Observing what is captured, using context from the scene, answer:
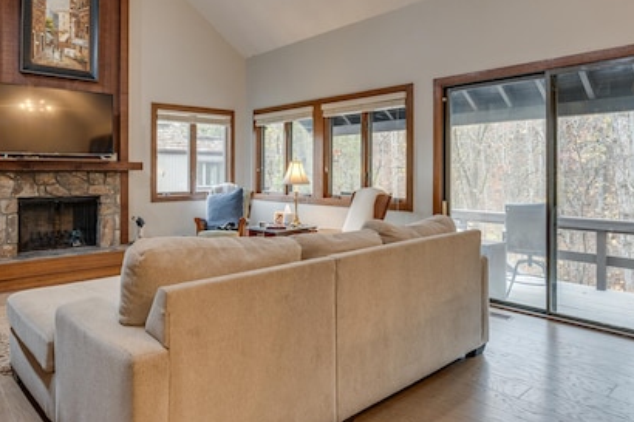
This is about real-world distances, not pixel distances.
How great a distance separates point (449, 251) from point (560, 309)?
179 cm

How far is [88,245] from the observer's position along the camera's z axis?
5253mm

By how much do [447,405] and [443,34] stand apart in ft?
11.0

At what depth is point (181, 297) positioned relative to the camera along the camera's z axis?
1458mm

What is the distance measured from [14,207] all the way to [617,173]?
5510mm

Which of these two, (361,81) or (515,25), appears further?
(361,81)

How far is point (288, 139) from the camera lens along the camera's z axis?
6.22 meters

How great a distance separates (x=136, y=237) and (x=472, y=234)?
4.22 meters

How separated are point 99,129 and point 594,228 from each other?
4957mm

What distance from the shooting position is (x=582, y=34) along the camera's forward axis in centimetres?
365

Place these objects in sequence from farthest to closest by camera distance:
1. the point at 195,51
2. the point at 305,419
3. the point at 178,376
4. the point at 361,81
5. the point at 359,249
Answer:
the point at 195,51 > the point at 361,81 > the point at 359,249 > the point at 305,419 > the point at 178,376

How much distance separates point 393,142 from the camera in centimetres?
505

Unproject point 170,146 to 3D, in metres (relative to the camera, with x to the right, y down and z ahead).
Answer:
(-2.02, -0.89, 6.00)

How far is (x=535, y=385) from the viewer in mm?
2771

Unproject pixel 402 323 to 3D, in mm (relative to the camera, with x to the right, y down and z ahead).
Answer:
(415, 562, 2437)

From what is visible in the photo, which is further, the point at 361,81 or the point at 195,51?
the point at 195,51

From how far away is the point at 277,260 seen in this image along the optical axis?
6.27 ft

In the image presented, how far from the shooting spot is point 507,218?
4.29m

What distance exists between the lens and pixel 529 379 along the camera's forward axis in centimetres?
285

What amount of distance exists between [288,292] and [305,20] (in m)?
4.41

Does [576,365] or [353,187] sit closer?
[576,365]

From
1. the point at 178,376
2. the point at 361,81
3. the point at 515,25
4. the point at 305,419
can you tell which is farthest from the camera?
the point at 361,81

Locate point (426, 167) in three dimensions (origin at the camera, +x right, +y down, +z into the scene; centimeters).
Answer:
(105, -44, 468)
